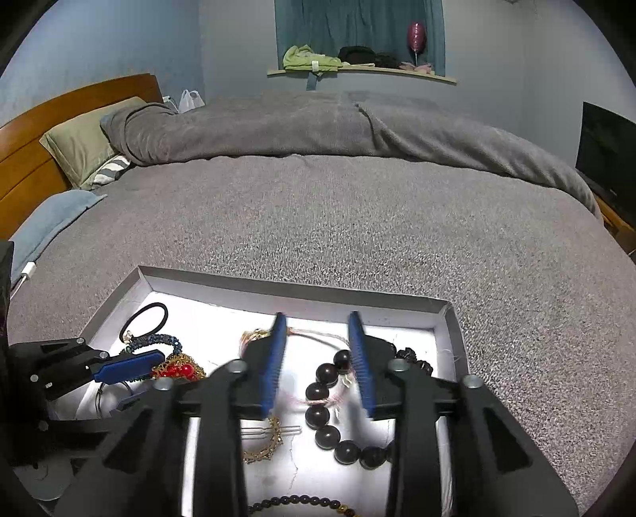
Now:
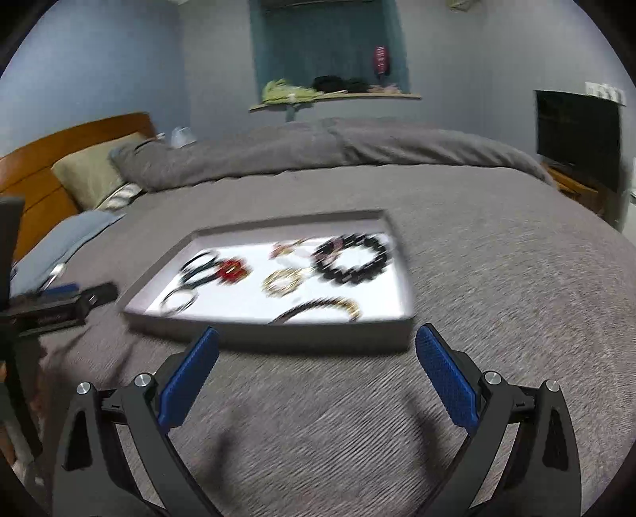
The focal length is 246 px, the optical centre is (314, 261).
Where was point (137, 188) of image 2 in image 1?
[126, 161]
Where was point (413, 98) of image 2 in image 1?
[448, 82]
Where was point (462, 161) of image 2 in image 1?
[514, 173]
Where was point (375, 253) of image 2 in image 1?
hidden
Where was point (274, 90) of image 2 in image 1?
[296, 56]
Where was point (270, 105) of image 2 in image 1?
[291, 71]
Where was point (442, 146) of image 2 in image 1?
[496, 151]
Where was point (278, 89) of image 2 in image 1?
[301, 55]
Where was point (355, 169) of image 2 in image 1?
[385, 164]
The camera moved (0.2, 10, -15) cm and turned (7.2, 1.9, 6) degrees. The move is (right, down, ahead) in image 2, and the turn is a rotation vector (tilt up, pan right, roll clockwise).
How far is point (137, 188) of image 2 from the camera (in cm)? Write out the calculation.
Same point in image 1: (126, 161)
Lens distortion: too large to triangulate
Depth ≈ 88.2 cm
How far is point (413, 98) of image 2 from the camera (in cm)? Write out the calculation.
Same point in image 1: (448, 82)
Lens distortion: too large to triangulate
Depth ≈ 176.7 cm
